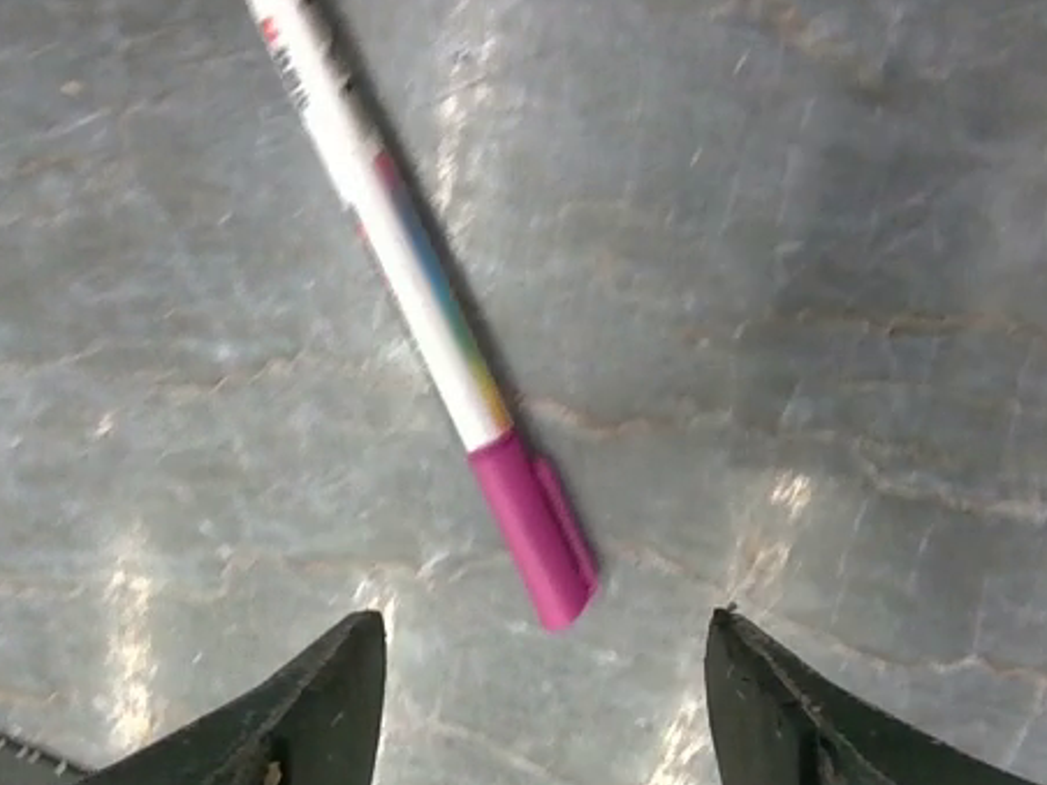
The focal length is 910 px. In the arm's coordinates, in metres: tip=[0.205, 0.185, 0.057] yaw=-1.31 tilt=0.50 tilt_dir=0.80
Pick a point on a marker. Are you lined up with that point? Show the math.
Marker: pixel (522, 489)
Spot straight below the gripper: (605, 514)
Error right in the picture ≈ -0.016 m
Error up in the picture ≈ 0.007 m
Picture right, in the arm's axes = (cos(yaw), sin(yaw)) = (cos(-1.31), sin(-1.31)) = (0.258, -0.966)
Picture up, in the arm's axes = (-sin(yaw), cos(yaw)) = (0.966, 0.258)
Move = error right × picture right + error up × picture up = -0.016 × (0.258, -0.966) + 0.007 × (0.966, 0.258) = (0.003, 0.017) m
Target = tip + move = (0.205, 0.185) + (0.003, 0.017) = (0.208, 0.202) m
Distance to move = √(0.003² + 0.017²) = 0.017 m
Lined up (within 0.02 m)? 0.017 < 0.02, so yes
